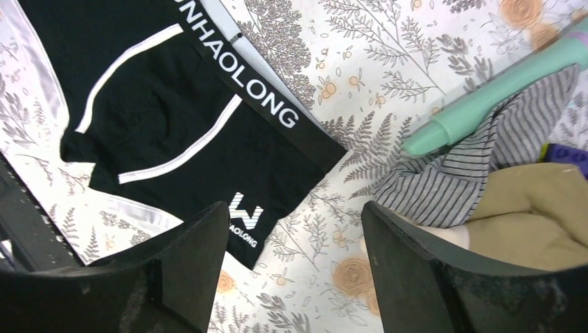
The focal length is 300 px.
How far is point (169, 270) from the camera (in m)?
0.08
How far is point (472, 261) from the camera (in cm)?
7.4
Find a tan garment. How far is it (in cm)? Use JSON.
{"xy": [528, 223], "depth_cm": 27.0}
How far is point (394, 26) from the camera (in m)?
0.29
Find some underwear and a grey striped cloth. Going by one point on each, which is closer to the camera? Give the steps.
Underwear: pixel (195, 138), depth ≈ 30.5 cm
Grey striped cloth: pixel (431, 187), depth ≈ 26.2 cm
Depths: 26.2 < 30.5
Closer: grey striped cloth
